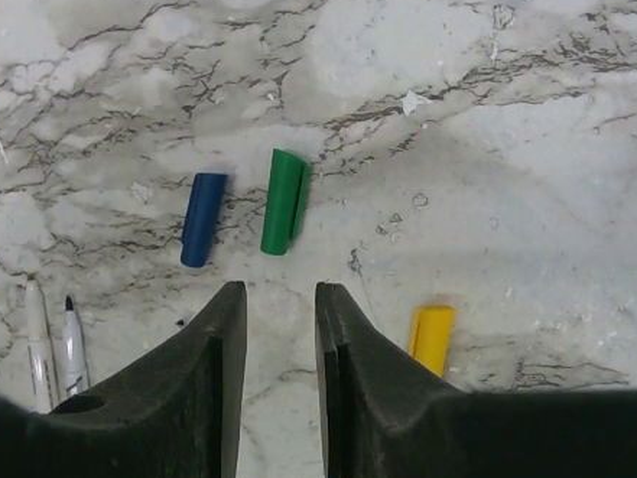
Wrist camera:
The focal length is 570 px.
In a 1x2 grid whose cells are indexed by increasing x, which cell contains the blue cap located at (207, 195), column 1 or column 0?
Column 0
Of left or right, which half of the picture contains the blue cap located at (207, 195)?
Left
